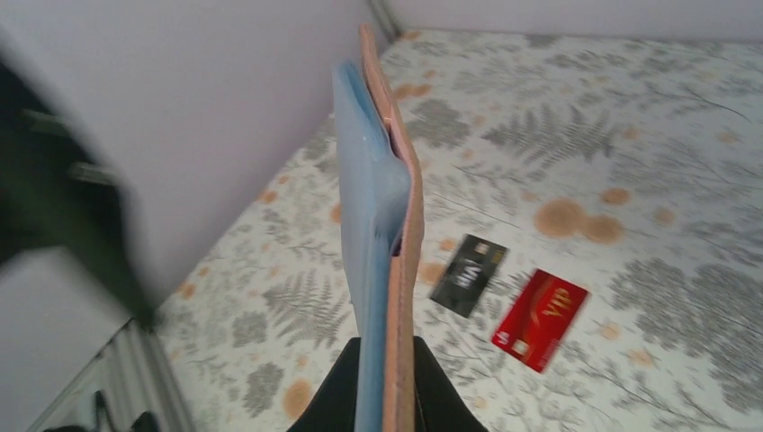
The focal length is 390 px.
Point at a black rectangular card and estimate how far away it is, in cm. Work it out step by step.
Pixel: (478, 256)
Edge pixels: (448, 308), (487, 241)
Apparent size = √((487 − 448)² + (308 − 241)²) = 78 px
Physical size ≈ 8.4 cm
Distance from the camera = focal length × physical size / apparent size = 390 × 8.4 / 78 = 42.0 cm
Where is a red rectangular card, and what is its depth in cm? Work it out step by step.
Pixel: (531, 330)
Edge pixels: (515, 357), (561, 279)
Apparent size = √((561 − 515)² + (357 − 279)²) = 91 px
Physical size ≈ 8.4 cm
Distance from the camera = focal length × physical size / apparent size = 390 × 8.4 / 91 = 36.0 cm
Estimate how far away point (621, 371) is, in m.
0.299
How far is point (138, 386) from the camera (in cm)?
56.4
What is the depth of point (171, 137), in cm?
60.3
